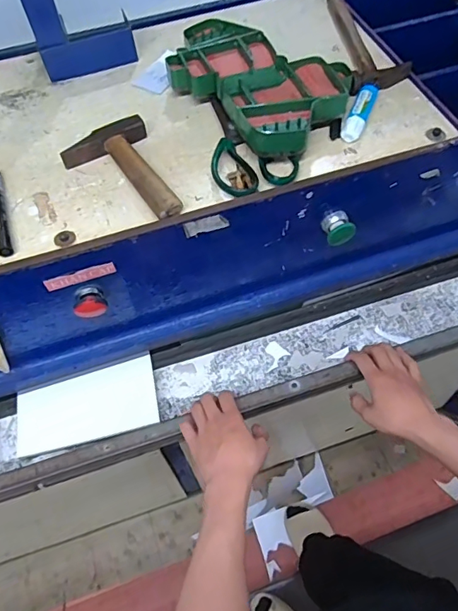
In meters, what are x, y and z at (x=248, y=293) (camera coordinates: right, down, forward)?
(0.028, -0.018, 0.698)

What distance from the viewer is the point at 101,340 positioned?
678mm

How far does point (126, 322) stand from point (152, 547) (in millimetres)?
1131

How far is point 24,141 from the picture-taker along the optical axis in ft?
2.097

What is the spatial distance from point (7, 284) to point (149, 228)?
0.169 metres

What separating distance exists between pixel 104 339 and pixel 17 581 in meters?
1.182

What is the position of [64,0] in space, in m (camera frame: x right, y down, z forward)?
(-0.478, -0.887, 1.394)

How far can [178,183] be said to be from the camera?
582 millimetres

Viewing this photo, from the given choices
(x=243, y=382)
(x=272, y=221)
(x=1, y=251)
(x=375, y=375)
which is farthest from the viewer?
(x=243, y=382)

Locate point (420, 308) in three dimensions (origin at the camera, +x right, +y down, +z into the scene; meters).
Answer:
(0.307, 0.006, 0.770)

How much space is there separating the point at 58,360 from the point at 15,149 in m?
0.288

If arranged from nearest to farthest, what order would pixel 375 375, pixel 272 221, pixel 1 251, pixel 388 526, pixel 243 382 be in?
pixel 1 251
pixel 272 221
pixel 375 375
pixel 243 382
pixel 388 526

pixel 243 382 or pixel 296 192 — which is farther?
pixel 243 382

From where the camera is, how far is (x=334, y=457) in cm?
159.3

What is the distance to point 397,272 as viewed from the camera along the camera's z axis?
75.4 centimetres

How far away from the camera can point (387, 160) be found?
0.563 m

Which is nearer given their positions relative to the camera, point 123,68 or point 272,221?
point 272,221

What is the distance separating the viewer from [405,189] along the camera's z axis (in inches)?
23.86

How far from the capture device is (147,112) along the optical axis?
25.77 inches

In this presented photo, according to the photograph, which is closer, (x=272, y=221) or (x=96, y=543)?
(x=272, y=221)

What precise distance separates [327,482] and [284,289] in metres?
1.077

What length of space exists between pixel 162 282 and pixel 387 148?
32.6 cm

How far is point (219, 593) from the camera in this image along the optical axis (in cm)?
41.9
